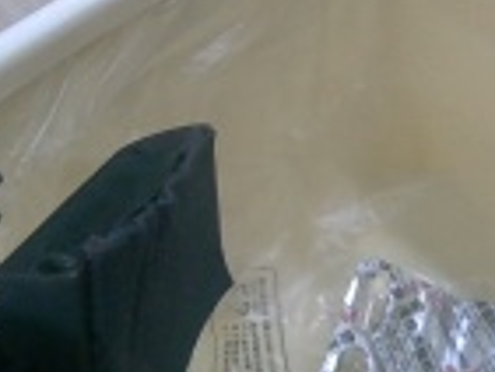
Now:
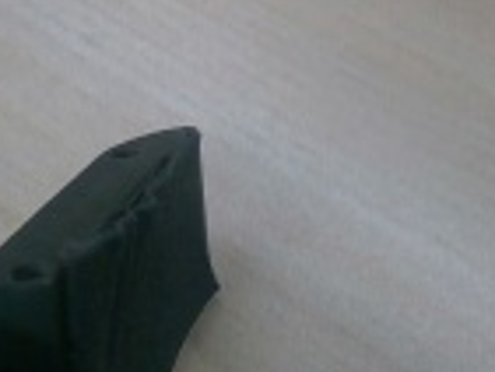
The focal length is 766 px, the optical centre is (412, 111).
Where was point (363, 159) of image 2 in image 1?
out of view
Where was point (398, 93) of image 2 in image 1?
out of view
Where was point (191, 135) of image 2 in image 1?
on the gripper
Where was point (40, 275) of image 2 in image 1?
on the gripper
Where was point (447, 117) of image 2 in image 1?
out of view
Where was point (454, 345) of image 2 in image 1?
out of view
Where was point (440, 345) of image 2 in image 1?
out of view
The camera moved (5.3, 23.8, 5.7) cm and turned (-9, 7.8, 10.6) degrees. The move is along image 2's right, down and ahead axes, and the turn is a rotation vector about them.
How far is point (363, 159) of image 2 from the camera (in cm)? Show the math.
In image 1: out of view, so can't triangulate
Depth ≈ 11.5 cm
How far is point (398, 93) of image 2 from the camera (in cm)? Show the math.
In image 1: out of view, so can't triangulate
Depth ≈ 12.0 cm
